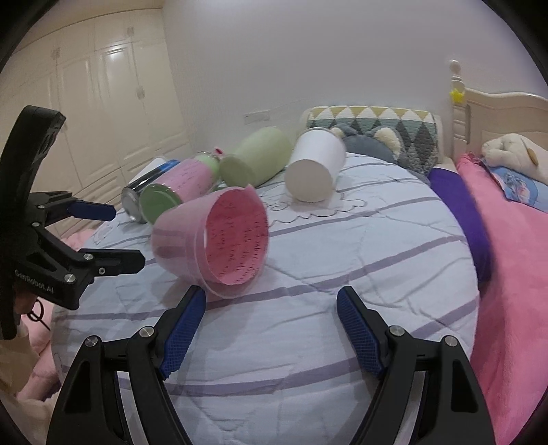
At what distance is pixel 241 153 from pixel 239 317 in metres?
0.217

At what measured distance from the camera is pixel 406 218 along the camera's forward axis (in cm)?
16.4

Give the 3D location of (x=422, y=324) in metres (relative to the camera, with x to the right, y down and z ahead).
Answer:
(0.081, 0.048, 0.084)

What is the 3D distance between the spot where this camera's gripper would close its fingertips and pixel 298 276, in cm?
2.1

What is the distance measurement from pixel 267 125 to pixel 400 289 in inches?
57.91

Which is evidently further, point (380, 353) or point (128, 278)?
point (128, 278)

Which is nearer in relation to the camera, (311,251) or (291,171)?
(311,251)

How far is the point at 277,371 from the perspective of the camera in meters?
0.084

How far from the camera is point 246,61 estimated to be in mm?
1089

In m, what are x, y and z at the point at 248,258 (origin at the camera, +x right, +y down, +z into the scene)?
(-0.014, 0.016, 0.137)

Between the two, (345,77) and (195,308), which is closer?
(195,308)

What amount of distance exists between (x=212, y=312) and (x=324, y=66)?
50.14 inches

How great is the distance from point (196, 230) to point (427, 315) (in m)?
0.133

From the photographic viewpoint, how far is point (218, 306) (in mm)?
125

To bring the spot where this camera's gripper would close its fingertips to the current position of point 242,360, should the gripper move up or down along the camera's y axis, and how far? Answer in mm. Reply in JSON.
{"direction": "down", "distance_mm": 26}

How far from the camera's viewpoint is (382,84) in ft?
2.471

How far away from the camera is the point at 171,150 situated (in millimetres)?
1829

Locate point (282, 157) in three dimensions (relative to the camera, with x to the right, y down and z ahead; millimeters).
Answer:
(19, -115, 301)

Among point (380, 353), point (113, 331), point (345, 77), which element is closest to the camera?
point (380, 353)

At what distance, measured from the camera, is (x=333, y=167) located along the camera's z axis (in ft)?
0.681

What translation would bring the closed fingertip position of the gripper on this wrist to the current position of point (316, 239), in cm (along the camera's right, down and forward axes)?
(3.6, -3.3, 3.7)

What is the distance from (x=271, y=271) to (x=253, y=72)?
4.922ft

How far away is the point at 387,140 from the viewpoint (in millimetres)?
686

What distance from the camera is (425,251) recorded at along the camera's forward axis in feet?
0.414

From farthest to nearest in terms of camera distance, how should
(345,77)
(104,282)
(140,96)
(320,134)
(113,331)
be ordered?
(140,96)
(345,77)
(320,134)
(104,282)
(113,331)

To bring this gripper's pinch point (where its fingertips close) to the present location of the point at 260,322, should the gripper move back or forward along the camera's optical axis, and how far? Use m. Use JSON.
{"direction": "back", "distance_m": 0.018}

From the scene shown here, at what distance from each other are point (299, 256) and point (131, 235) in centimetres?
22.9
